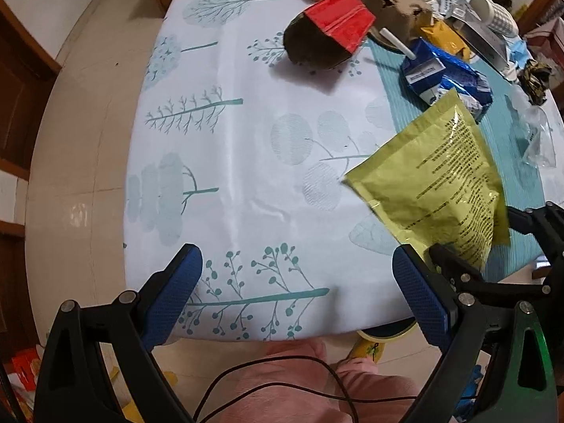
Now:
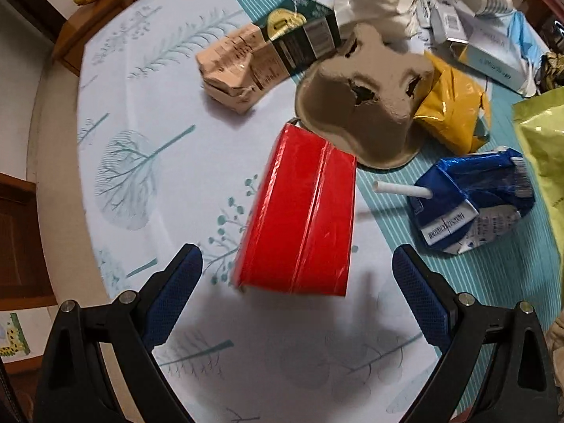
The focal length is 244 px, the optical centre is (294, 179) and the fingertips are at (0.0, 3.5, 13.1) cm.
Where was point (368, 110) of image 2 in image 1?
[388, 10]
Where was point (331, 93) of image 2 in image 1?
out of view
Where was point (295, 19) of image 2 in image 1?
out of view
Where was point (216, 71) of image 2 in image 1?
out of view
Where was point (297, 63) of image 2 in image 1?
out of view
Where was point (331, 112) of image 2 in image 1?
[369, 7]
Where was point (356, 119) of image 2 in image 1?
[380, 15]
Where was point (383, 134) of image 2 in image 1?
[394, 25]
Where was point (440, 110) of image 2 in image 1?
[431, 31]
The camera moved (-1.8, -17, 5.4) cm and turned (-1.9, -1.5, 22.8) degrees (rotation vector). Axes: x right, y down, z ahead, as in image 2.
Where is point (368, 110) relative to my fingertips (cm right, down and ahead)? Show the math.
Same point in image 1: (388, 10)
Lens distortion: too large to triangulate
Depth by eye ≈ 13.6 cm
Right of the camera ≈ 4.4 cm
Down from the camera ≈ -4.1 cm
Offset = (right, down, depth) − fingertips = (4.4, -4.1, 13.6) − (0.0, 3.5, 13.1) = (4.4, -7.6, 0.5) cm
Would closing now pinch that exact spot? no
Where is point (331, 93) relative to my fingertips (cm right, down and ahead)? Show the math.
Same point in image 1: out of view, so can't triangulate
Depth by eye ≈ 14.2 cm
Right of the camera ≈ 2.3 cm
Down from the camera ≈ -5.3 cm
Offset = (right, down, depth) − fingertips = (2.3, -5.3, 14.2) − (0.0, 3.5, 13.1) = (2.3, -8.8, 1.1) cm
Would closing now pinch that exact spot? no
